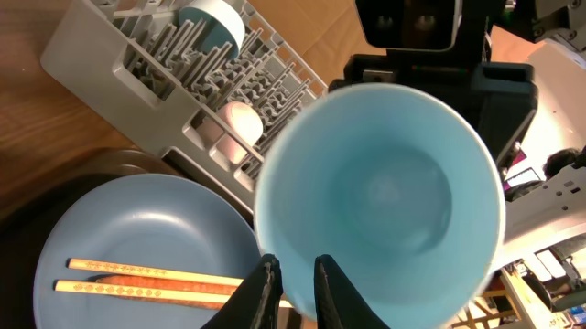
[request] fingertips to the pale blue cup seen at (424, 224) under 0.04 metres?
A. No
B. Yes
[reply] A
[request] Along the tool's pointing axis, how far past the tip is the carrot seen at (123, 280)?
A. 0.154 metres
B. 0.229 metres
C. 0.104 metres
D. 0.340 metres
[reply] C
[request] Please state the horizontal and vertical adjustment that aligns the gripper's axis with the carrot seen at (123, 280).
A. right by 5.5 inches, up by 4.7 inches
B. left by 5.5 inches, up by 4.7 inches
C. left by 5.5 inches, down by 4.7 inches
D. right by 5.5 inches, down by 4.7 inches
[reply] C
